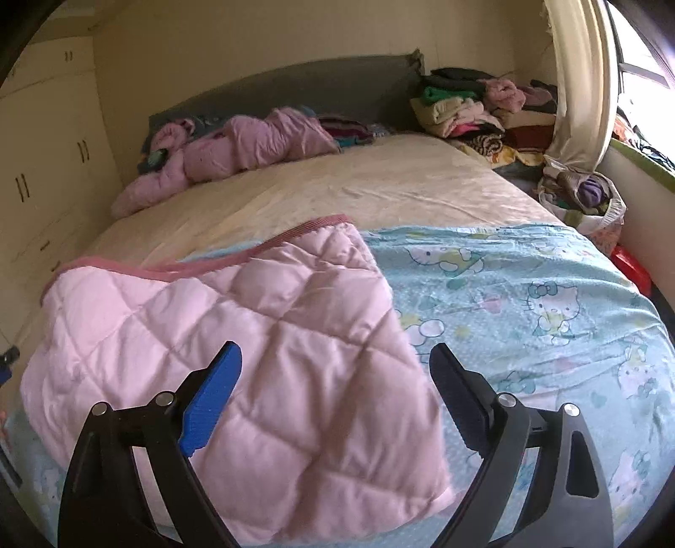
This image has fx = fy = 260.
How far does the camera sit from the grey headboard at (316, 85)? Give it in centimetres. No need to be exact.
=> I'd say 141 centimetres.
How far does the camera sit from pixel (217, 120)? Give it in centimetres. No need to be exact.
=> I'd say 137 centimetres.
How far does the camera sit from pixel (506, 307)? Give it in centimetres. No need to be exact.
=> I'd say 28 centimetres.
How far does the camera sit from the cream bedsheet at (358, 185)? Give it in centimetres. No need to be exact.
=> I'd say 71 centimetres.
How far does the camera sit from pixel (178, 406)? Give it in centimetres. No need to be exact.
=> I'd say 6 centimetres.
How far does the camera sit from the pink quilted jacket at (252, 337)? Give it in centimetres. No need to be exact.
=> I'd say 18 centimetres.
